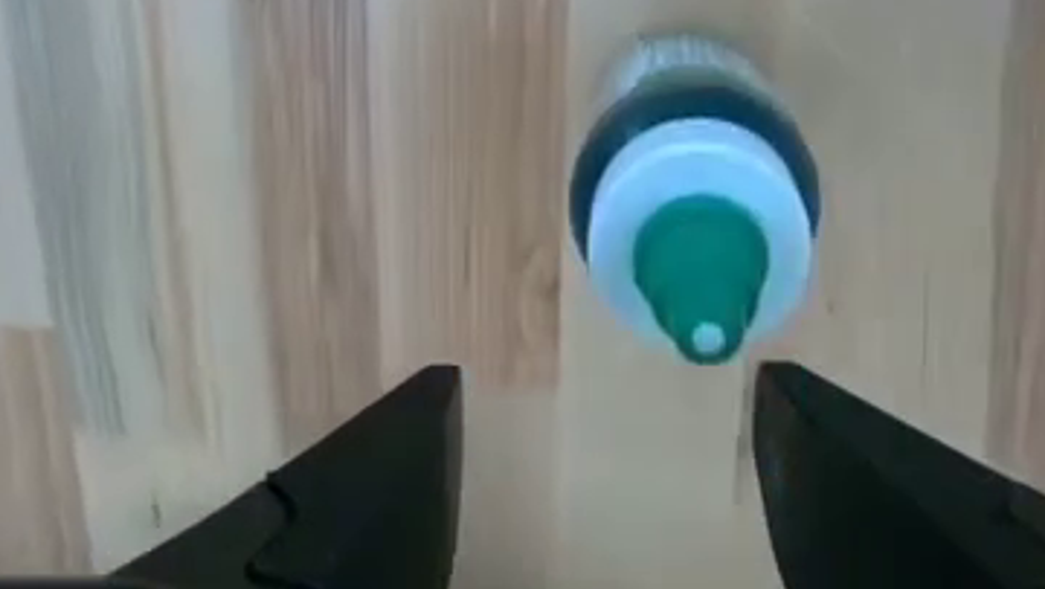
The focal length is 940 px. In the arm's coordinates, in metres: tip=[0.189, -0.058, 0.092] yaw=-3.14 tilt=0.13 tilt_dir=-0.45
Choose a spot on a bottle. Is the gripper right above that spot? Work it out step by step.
Bottle: at (692, 184)
Going straight down, the gripper lands at: (629, 196)
Gap right in the picture ~ 0.008 m
Gap up in the picture ~ 0.025 m
Picture right, in the arm's axes = (cos(yaw), sin(yaw)) = (cos(-3.14), sin(-3.14)) = (-1.000, -0.002)
Picture up, in the arm's axes = (-sin(yaw), cos(yaw)) = (0.002, -1.000)
Move = gap right * picture right + gap up * picture up = 0.008 * (-1.000, -0.002) + 0.025 * (0.002, -1.000) = (-0.008, -0.025) m
Target = tip + move = (0.189, -0.058) + (-0.008, -0.025) = (0.181, -0.083) m
Distance to move = sqrt((-0.008)**2 + (-0.025)**2) = 0.026 m
Lined up (within 0.02 m)? 0.026 >= 0.02, so no
